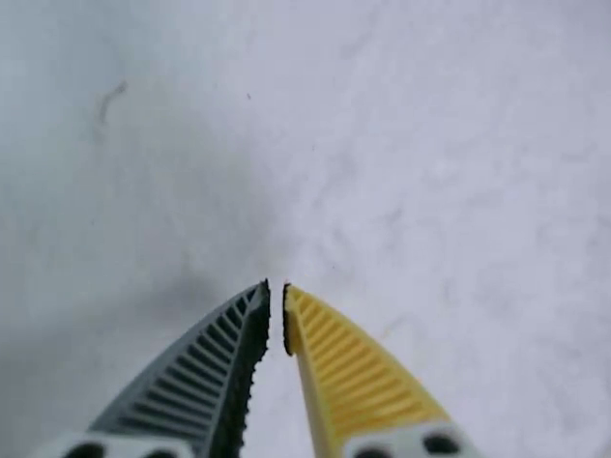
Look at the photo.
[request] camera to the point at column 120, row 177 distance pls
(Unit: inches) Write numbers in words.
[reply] six inches
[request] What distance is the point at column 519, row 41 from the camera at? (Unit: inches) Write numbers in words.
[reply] seven inches
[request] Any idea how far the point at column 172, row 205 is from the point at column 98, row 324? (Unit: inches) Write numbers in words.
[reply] two inches
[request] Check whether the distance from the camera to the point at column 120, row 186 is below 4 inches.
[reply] nope
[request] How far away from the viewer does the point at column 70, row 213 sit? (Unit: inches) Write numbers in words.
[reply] six inches
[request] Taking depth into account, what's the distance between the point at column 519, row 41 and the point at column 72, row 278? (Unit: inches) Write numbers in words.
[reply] seven inches
